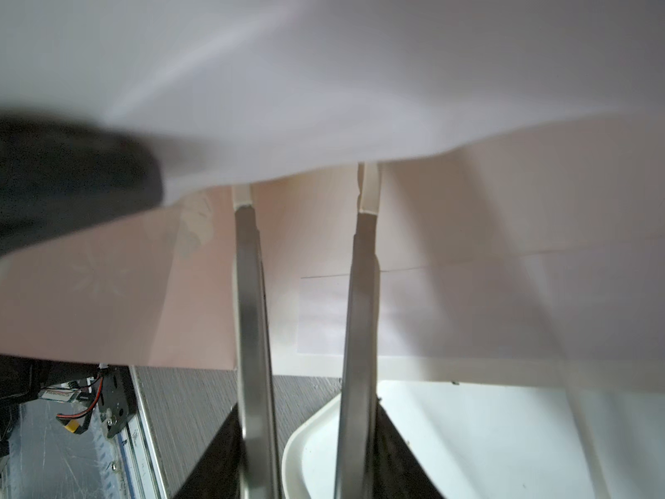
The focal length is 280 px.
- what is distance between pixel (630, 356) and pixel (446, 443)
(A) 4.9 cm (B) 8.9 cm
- (B) 8.9 cm
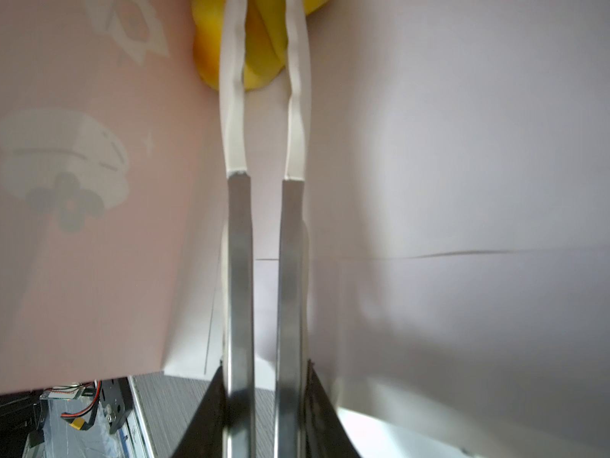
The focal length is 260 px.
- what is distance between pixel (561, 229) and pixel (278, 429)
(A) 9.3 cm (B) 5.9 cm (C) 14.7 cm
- (A) 9.3 cm
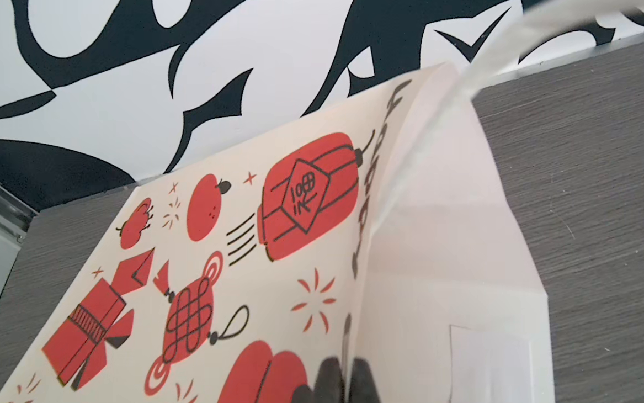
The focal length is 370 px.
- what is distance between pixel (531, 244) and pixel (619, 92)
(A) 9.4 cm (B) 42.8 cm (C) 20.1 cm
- (C) 20.1 cm
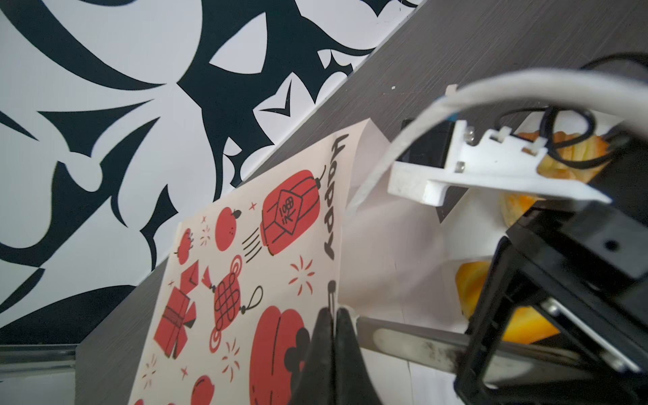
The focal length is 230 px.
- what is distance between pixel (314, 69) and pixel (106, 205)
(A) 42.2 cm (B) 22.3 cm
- (A) 42.2 cm
